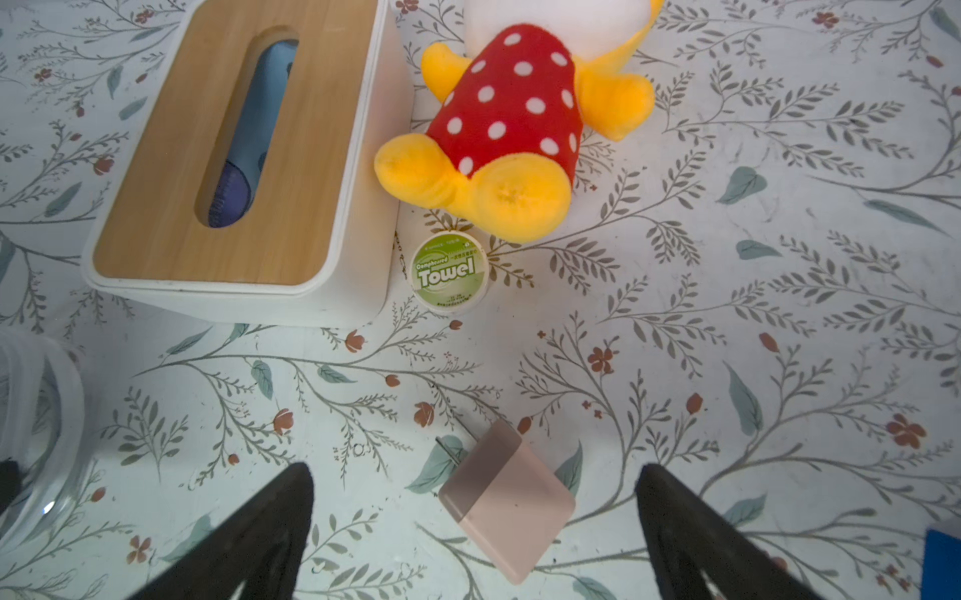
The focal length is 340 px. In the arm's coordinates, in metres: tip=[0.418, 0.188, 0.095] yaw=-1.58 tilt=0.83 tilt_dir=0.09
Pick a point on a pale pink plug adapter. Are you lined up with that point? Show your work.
Pale pink plug adapter: pixel (508, 503)
Where the gripper would land, going straight down: (491, 466)
Gap right in the picture ≈ 0.007 m
Gap up in the picture ≈ -0.013 m
Picture right, in the arm's axes = (cos(yaw), sin(yaw)) = (cos(-1.58), sin(-1.58)) = (-0.009, -1.000)
Picture up, in the arm's axes = (-sin(yaw), cos(yaw)) = (1.000, -0.009)
Move = gap right × picture right + gap up × picture up = 0.007 × (-0.009, -1.000) + (-0.013) × (1.000, -0.009) = (-0.013, -0.007) m
New position = tip + move = (0.418, 0.188) + (-0.013, -0.007) = (0.405, 0.181) m
Distance to move = √((-0.013)² + (-0.007)²) = 0.015 m
Lined up (within 0.02 m)? 0.015 < 0.02, so yes
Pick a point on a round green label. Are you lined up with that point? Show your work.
Round green label: pixel (448, 273)
Where the gripper would land, going straight down: (491, 466)
Gap right in the picture ≈ -0.024 m
Gap up in the picture ≈ 0.091 m
Picture right, in the arm's axes = (cos(yaw), sin(yaw)) = (cos(-1.58), sin(-1.58)) = (-0.009, -1.000)
Picture up, in the arm's axes = (-sin(yaw), cos(yaw)) = (1.000, -0.009)
Move = gap right × picture right + gap up × picture up = -0.024 × (-0.009, -1.000) + 0.091 × (1.000, -0.009) = (0.091, 0.023) m
New position = tip + move = (0.418, 0.188) + (0.091, 0.023) = (0.509, 0.211) m
Distance to move = √(0.091² + 0.023²) = 0.094 m
Lined up (within 0.02 m)? 0.094 ≥ 0.02, so no
